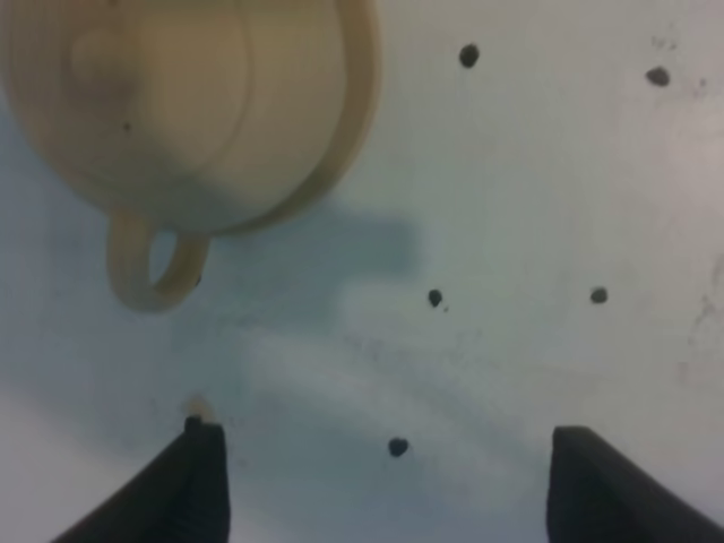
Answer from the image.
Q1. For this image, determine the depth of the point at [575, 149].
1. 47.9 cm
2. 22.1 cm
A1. 2. 22.1 cm

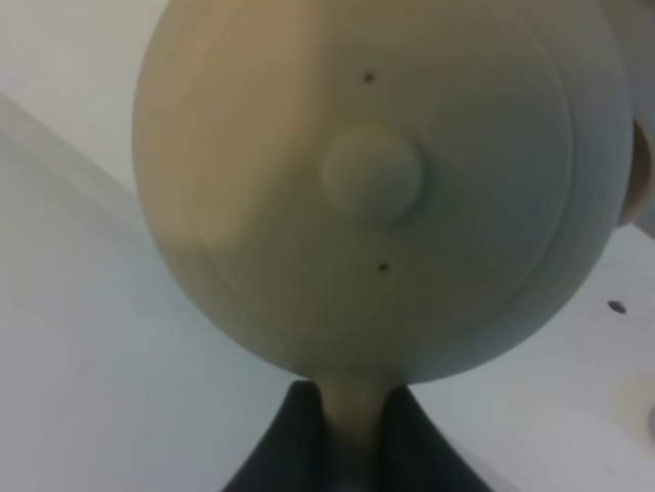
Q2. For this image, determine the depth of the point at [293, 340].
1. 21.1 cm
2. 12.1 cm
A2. 2. 12.1 cm

